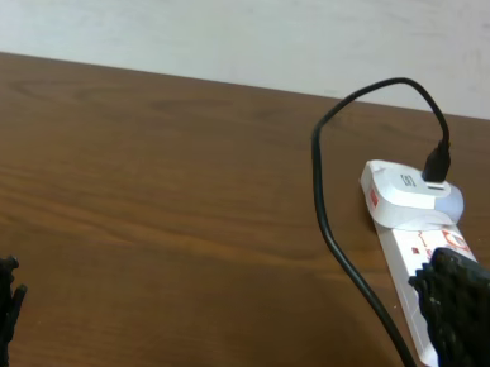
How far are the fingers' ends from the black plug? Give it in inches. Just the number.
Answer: 11.9
